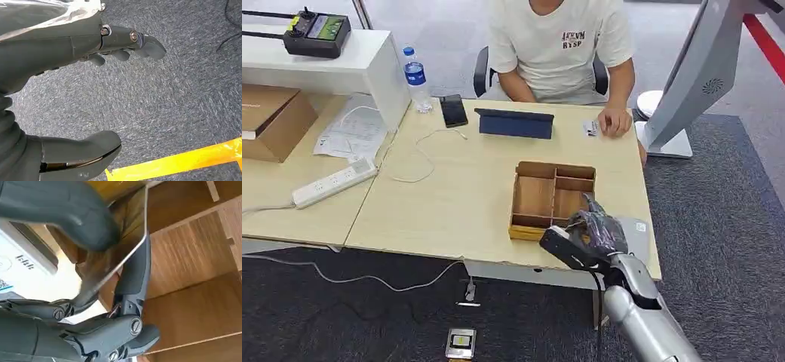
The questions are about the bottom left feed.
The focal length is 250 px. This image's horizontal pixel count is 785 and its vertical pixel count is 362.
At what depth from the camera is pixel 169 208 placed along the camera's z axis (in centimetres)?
15.2

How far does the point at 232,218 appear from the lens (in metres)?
0.188

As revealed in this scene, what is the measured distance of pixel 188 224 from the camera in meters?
0.196

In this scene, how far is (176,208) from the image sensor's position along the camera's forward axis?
5.86 inches

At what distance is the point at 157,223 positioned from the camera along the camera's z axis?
0.490 ft

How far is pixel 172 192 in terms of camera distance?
16.0 cm

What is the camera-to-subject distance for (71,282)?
0.338 metres

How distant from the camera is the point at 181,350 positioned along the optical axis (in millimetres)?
233
